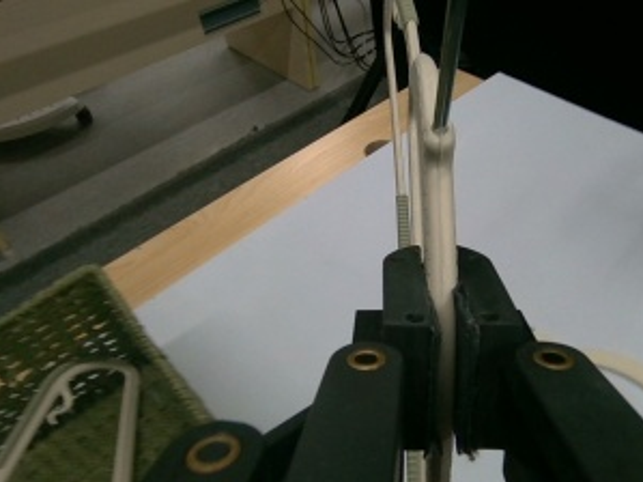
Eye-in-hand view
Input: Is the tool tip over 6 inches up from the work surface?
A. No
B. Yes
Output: B.
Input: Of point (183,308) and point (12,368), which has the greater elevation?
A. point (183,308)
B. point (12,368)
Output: B.
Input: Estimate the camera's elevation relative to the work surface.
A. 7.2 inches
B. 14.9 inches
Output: B.
